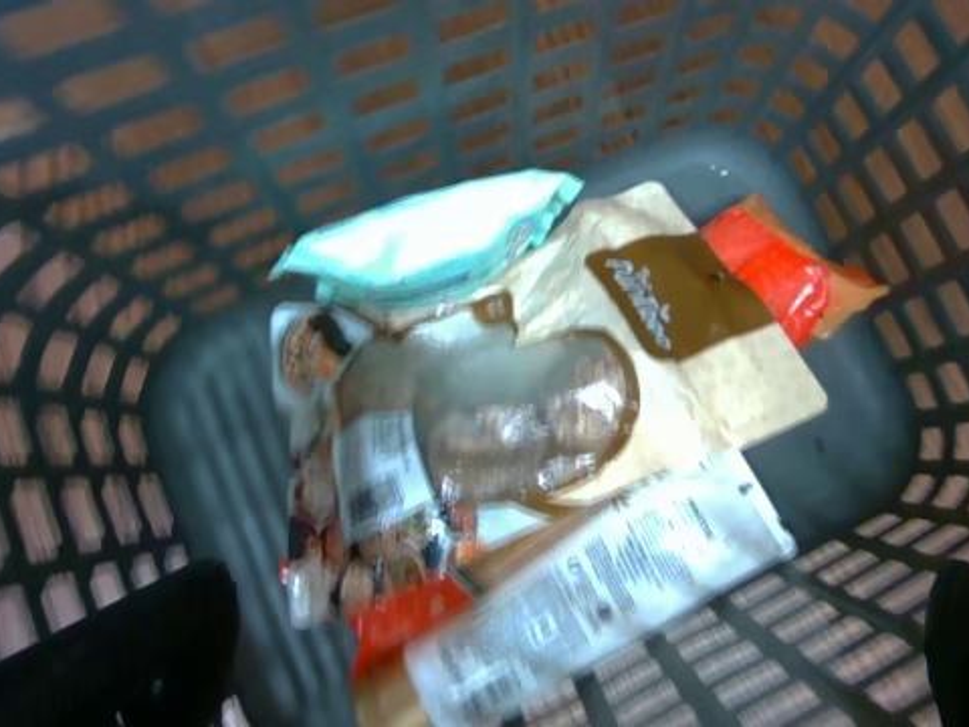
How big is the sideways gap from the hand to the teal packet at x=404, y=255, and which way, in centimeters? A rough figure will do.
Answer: For the teal packet at x=404, y=255: 7 centimeters to the left.
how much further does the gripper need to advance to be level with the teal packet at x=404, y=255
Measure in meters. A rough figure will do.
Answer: Roughly 0.20 meters ahead of the tips.
